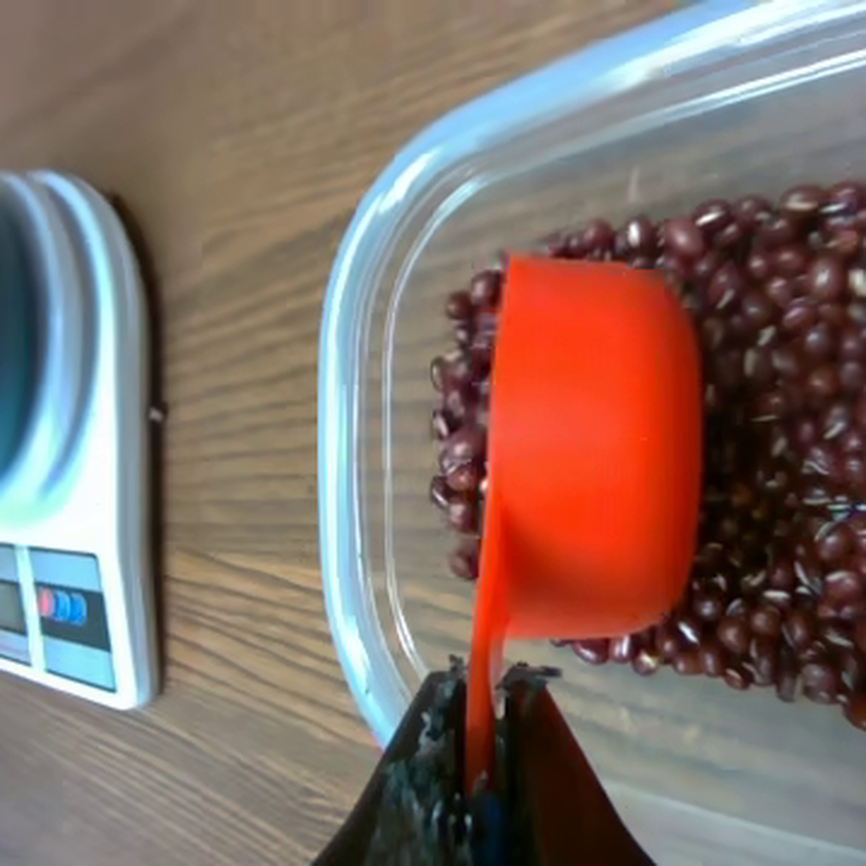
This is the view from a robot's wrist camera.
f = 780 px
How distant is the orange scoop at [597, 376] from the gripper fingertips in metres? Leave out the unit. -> 0.044
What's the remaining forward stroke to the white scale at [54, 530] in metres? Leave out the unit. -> 0.199
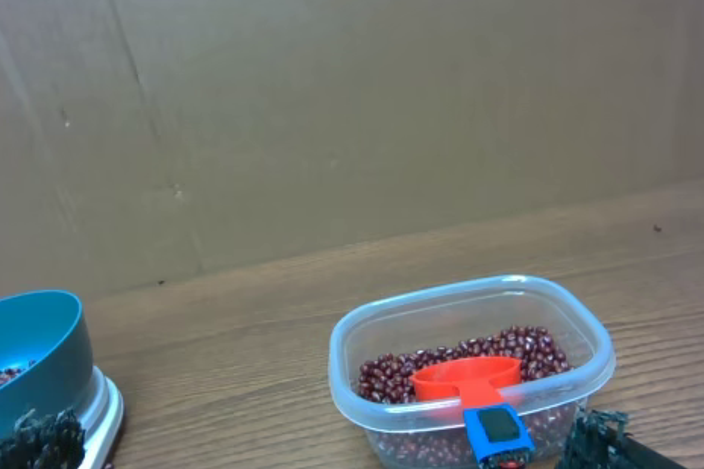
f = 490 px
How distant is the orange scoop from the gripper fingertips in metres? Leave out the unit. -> 0.184
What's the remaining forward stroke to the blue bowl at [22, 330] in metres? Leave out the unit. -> 0.290
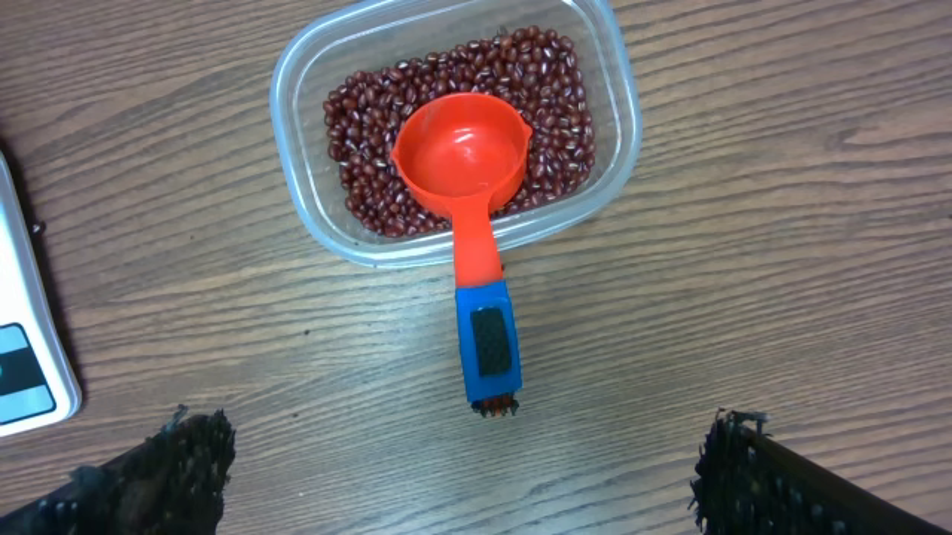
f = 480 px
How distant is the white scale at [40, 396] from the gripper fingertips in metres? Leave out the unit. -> 0.314
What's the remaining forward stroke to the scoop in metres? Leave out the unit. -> 0.184
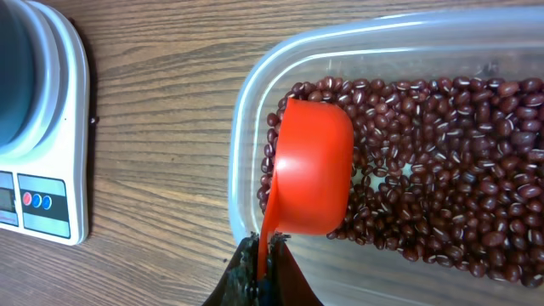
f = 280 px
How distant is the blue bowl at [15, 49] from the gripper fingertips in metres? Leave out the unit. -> 0.242
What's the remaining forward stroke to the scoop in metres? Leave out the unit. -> 0.019
